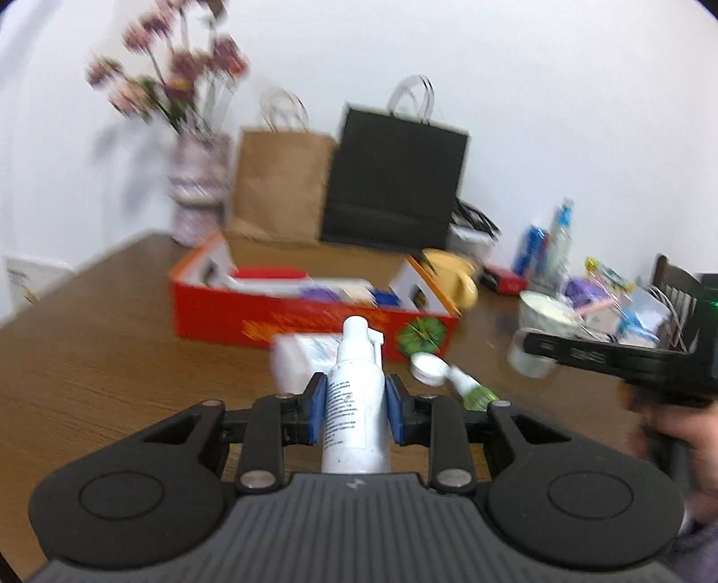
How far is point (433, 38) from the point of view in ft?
1.897

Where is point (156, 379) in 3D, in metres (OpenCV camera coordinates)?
(-0.197, 0.079, 0.279)

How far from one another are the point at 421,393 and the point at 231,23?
848mm

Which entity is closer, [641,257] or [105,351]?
[105,351]

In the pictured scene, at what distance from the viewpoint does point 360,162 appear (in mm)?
605

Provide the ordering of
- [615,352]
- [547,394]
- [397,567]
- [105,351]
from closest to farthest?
[397,567] → [615,352] → [105,351] → [547,394]

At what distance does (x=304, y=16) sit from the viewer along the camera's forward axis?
54.9 cm

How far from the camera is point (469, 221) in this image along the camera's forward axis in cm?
66.2

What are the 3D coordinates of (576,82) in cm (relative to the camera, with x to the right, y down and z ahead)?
(57.8, -57.1, 60.2)

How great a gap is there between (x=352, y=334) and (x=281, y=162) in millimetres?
577

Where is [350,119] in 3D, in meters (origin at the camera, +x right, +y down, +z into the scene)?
(-0.013, -0.343, 0.574)

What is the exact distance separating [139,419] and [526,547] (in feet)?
0.965

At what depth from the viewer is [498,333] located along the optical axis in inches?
20.57

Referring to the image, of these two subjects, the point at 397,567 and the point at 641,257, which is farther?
the point at 641,257

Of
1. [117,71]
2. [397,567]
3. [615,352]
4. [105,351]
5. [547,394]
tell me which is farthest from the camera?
[117,71]

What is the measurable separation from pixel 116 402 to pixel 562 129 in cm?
100.6

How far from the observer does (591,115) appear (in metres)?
0.636

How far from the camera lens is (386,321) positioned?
1.200 ft

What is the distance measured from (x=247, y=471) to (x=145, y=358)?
0.315m

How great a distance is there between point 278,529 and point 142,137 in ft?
2.966

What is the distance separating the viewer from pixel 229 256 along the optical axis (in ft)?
1.766

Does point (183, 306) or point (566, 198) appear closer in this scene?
point (183, 306)

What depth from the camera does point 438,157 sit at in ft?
1.971
